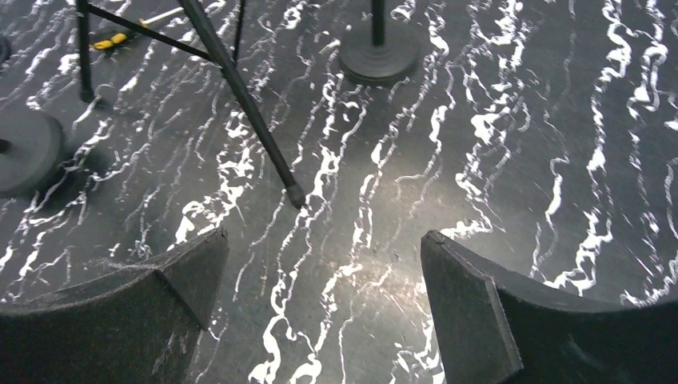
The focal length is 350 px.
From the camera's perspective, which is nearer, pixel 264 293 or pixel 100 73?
pixel 264 293

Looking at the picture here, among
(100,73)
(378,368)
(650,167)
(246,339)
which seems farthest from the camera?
(100,73)

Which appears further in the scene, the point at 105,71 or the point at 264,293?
the point at 105,71

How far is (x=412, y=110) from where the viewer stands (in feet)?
1.406

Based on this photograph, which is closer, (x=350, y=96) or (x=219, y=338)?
(x=219, y=338)

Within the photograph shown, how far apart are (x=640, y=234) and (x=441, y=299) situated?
0.350m

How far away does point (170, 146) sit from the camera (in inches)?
17.46

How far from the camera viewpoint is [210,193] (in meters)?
0.412

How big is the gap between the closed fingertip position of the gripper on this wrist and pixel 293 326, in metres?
0.230

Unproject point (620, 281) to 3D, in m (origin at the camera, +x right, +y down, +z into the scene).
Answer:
(0.271, 0.083, 0.331)

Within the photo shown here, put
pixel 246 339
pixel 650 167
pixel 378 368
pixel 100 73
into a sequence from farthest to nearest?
pixel 100 73 > pixel 650 167 > pixel 246 339 > pixel 378 368

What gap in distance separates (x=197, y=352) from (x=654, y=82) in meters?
0.597

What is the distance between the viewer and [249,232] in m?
0.388

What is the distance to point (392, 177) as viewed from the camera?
0.396m

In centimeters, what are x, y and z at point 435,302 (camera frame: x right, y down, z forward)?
(3.5, 4.0, 12.7)

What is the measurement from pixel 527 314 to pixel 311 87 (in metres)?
0.431

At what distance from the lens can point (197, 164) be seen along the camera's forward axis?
16.91 inches

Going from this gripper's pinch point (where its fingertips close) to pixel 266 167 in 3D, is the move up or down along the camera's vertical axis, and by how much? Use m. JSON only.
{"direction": "up", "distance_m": 0.051}

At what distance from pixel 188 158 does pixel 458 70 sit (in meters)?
0.363

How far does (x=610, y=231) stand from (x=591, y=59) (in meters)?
0.227

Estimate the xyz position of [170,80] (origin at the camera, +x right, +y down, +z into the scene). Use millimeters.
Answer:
(-239, -163, 488)

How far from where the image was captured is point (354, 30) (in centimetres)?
46.8

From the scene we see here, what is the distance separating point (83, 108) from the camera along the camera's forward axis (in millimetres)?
484

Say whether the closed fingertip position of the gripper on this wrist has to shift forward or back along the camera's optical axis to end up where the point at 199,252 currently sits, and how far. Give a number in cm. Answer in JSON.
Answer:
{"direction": "back", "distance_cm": 3.0}

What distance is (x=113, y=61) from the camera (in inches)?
20.21

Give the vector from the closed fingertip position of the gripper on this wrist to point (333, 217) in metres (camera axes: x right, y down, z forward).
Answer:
(0.000, 0.006, 0.236)

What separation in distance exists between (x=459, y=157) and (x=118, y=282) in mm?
373
